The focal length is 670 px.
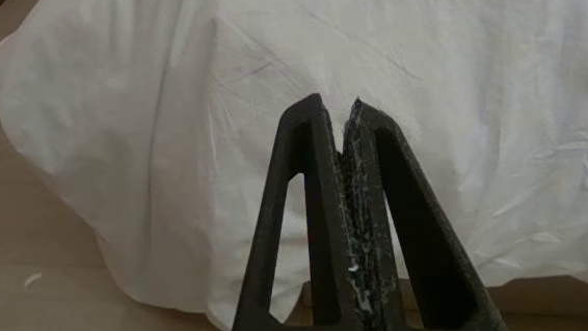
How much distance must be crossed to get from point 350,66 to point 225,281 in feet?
0.85

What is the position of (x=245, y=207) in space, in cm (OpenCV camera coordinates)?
(-4.9, 4.1, 66.3)

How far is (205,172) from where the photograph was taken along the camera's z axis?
26.38 inches

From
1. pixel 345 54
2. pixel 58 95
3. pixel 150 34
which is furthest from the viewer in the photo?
pixel 58 95

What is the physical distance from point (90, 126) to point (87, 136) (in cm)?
1.4

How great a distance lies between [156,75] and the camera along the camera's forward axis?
67.7 cm

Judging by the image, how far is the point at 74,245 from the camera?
1.08 meters

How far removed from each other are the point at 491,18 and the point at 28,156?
1.702 ft

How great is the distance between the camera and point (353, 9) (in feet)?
2.04

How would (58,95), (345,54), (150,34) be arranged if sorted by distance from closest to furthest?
(345,54)
(150,34)
(58,95)

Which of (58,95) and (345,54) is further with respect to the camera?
(58,95)

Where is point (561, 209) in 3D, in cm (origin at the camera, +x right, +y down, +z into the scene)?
(25.2, 4.1, 63.3)

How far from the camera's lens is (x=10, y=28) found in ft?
5.51

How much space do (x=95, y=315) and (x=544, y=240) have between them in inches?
25.16

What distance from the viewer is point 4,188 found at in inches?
47.07

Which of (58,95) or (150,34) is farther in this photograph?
(58,95)

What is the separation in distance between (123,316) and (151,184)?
0.31 meters

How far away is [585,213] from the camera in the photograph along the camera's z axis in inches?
24.62

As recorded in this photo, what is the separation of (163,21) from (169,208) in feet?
0.65

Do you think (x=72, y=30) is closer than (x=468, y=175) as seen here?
No

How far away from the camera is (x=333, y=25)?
2.037ft

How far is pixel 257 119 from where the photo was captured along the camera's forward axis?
25.19 inches

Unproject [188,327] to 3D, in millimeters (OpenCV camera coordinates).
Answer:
(-151, 230, 954)
